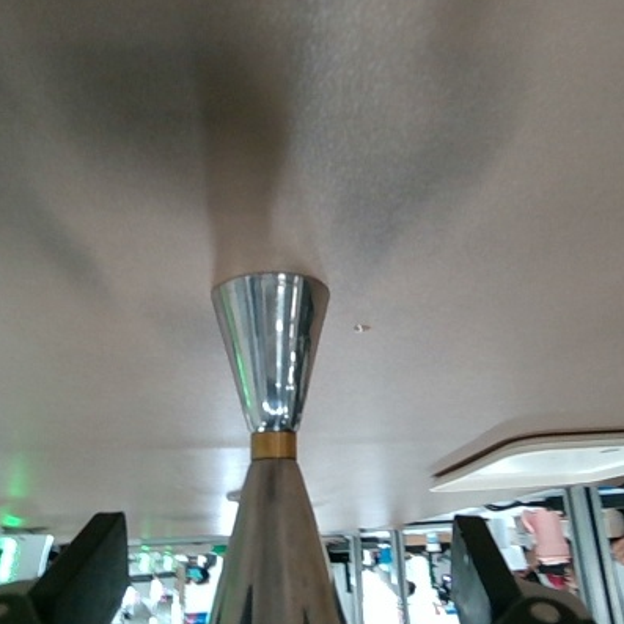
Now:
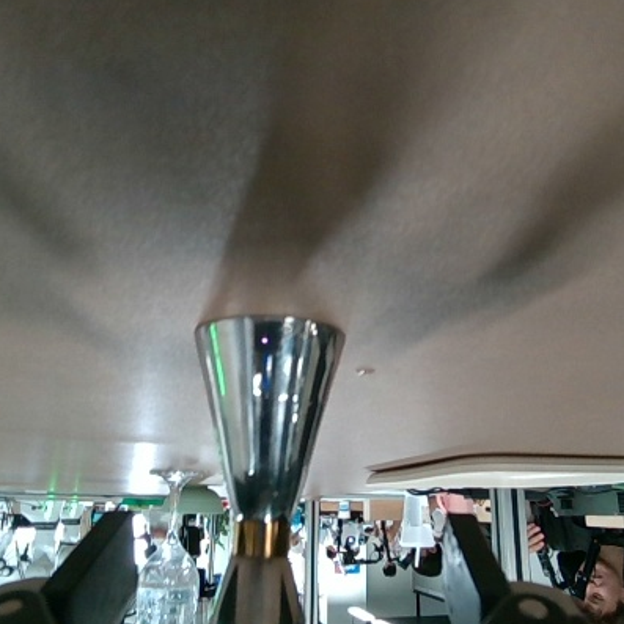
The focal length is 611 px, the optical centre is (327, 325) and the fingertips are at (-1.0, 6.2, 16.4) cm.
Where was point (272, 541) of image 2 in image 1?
[281, 446]
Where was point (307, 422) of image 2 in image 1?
[301, 354]
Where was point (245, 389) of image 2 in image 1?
[250, 332]
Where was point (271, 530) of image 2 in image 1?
[279, 437]
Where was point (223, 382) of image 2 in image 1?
[234, 332]
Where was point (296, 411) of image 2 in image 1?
[290, 339]
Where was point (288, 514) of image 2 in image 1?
[297, 433]
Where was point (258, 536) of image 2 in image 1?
[268, 442]
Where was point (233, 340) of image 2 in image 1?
[238, 295]
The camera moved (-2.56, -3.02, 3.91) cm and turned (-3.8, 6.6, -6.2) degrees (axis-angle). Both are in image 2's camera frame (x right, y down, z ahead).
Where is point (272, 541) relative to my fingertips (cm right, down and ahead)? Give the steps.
Same point in image 1: (281, 446)
Lens distortion: small
Corrected for the turn = (281, 446) rotated by (3.8, -6.6, 6.2) degrees = (199, 397)
Parallax in y = 397 - 541 = -144 px
Pixels from centre = 397 - 325 = 72 px
Depth = (focal length × move down - pixels from centre × move ahead) / parallax = (611 × (-3.02) - 72 × 3.91) / (-144) = (-1845.22 - 281.52) / (-144) = -2126.74 / (-144) = 14.8 cm
Right of the camera = (x - centre x) × depth / focal length = (272 - 327) × 14.8 / 611 = -1.3 cm
Down from the camera = (y - centre y) × depth / focal length = (541 - 325) × 14.8 / 611 = 5.2 cm
From the fingertips = (right, down, depth) - fingertips = (-1.3, 5.2, 14.8) - (-1.0, 6.2, 16.4) = (-0.3, -1.0, -1.6) cm
Between the fingers? maybe
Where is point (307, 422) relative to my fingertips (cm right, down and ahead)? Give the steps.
Same point in image 1: (301, 354)
Lens distortion: small
Corrected for the turn = (301, 354) rotated by (3.8, -6.6, 6.2) degrees = (229, 307)
Parallax in y = 307 - 422 = -115 px
Pixels from centre = 307 - 325 = -18 px
Depth = (focal length × move down - pixels from centre × move ahead) / parallax = (611 × (-3.02) - (-18) × 3.91) / (-115) = (-1845.22 - (-70.38)) / (-115) = -1774.84 / (-115) = 15.4 cm
Right of the camera = (x - centre x) × depth / focal length = (307 - 327) × 15.4 / 611 = -0.5 cm
Down from the camera = (y - centre y) × depth / focal length = (422 - 325) × 15.4 / 611 = 2.4 cm
From the fingertips = (right, down, depth) - fingertips = (-0.5, 2.4, 15.4) - (-1.0, 6.2, 16.4) = (0.5, -3.8, -1.0) cm
Between the fingers? no
